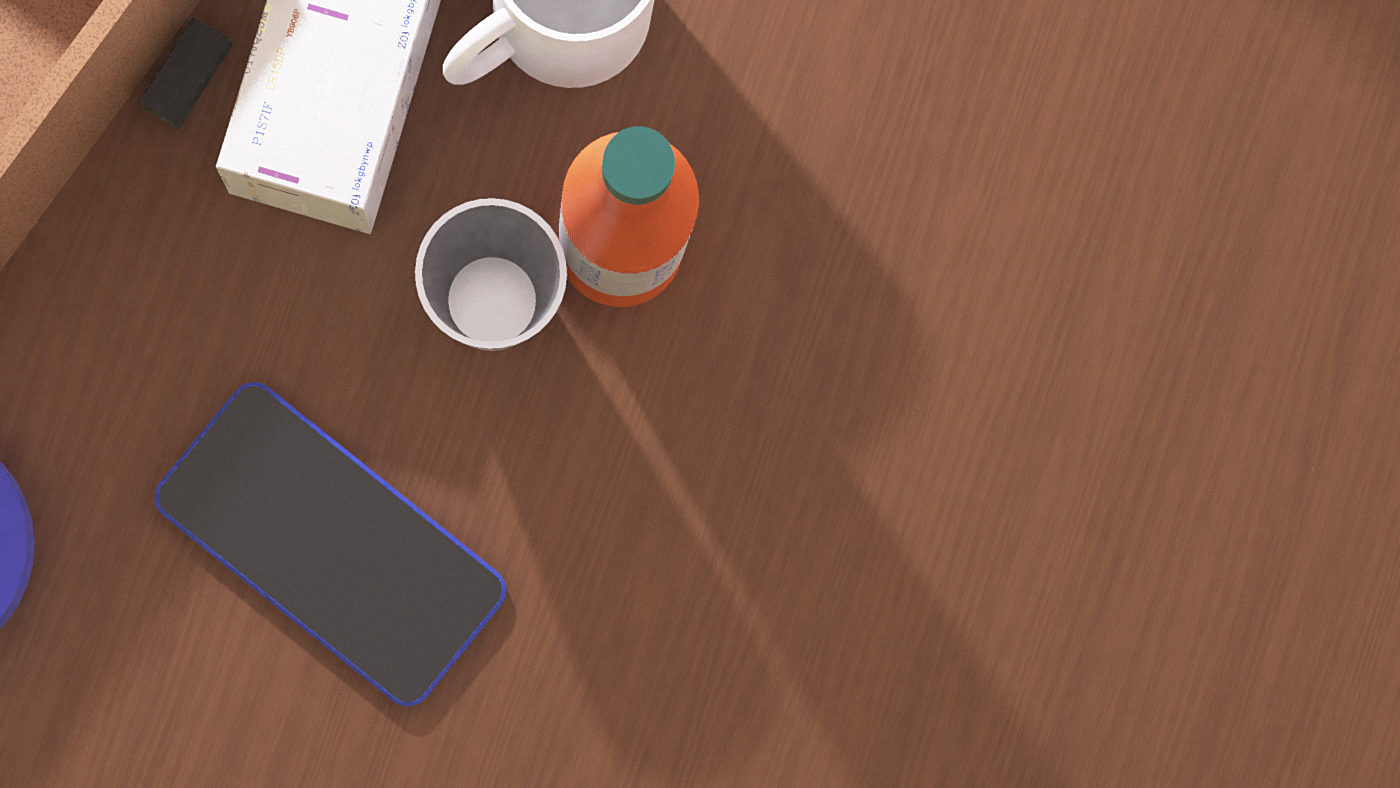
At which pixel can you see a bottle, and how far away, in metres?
[627,216], 1.434 metres

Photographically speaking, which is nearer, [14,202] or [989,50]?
[14,202]

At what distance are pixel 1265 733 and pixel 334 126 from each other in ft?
1.723

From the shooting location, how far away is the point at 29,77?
1609 millimetres

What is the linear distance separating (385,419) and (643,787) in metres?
0.213

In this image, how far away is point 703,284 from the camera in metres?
1.619

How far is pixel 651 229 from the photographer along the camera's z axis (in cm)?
145.2

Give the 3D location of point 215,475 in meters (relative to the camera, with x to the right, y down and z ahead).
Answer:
(-0.228, 0.038, 1.589)

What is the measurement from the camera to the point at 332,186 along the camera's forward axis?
153.9 cm

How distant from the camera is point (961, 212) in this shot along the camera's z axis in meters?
1.630

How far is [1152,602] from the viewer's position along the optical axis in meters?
1.616

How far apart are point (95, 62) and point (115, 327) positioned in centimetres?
14.9

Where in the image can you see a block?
(185, 73)

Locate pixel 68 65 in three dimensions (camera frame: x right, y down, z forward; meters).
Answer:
(-0.279, -0.145, 1.492)

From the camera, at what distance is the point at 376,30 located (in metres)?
1.547

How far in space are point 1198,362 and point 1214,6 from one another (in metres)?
0.175

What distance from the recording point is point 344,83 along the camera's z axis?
1.544 metres
